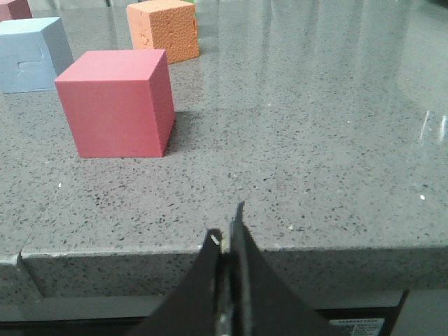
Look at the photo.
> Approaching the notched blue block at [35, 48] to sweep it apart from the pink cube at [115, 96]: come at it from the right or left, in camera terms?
right
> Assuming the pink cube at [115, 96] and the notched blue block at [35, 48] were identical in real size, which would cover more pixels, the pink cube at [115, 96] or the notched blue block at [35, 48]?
the pink cube
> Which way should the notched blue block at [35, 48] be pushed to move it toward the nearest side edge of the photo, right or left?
left
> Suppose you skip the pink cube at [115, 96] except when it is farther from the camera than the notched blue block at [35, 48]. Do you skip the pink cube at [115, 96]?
yes
